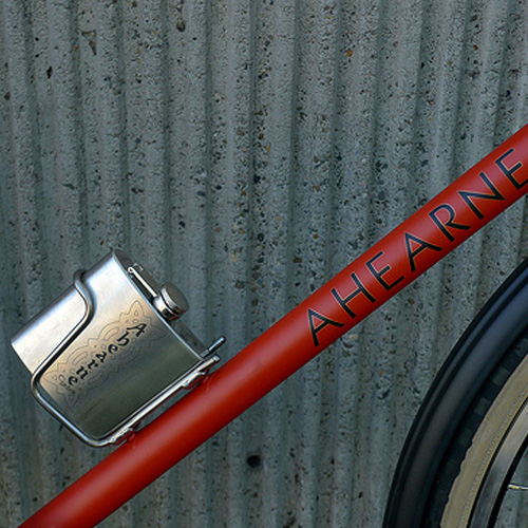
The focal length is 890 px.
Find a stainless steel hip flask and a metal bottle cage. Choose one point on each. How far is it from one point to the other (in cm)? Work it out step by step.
Stainless steel hip flask: at (111, 351), depth ≈ 55.9 cm
Metal bottle cage: at (136, 414), depth ≈ 57.7 cm
Gap across the image ≈ 4.5 cm
Depth gap = 57.7 − 55.9 = 1.8 cm
Straight-line distance = √(gap across the image² + depth gap²) = √(4.5² + 1.8²) = 4.8 cm
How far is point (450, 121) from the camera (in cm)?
68.9
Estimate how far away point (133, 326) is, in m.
0.55
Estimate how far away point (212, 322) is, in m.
0.72
